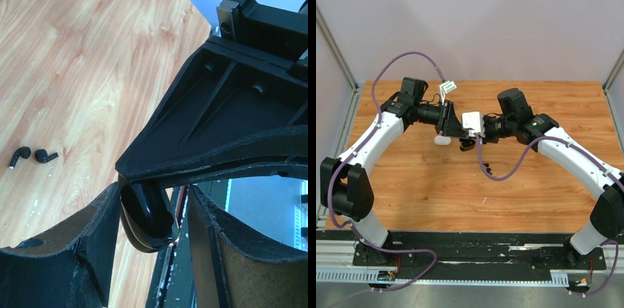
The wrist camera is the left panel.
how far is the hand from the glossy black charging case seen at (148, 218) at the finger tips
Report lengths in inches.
The glossy black charging case seen at (148, 218) is located 0.6 inches from the end effector's fingertips.

